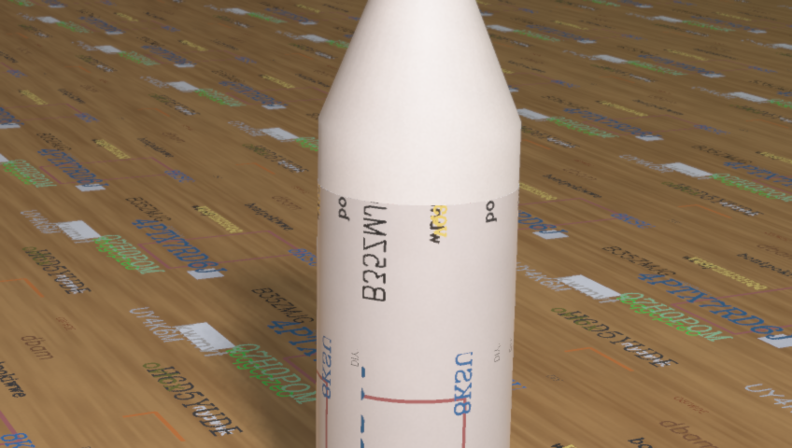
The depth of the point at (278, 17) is 147.4 centimetres.
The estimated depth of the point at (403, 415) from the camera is 44.7 centimetres.
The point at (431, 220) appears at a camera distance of 43.3 centimetres.
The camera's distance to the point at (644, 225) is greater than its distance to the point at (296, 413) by 24.5 centimetres.
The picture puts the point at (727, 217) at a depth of 83.1 centimetres.
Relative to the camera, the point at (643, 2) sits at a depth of 161.5 centimetres.
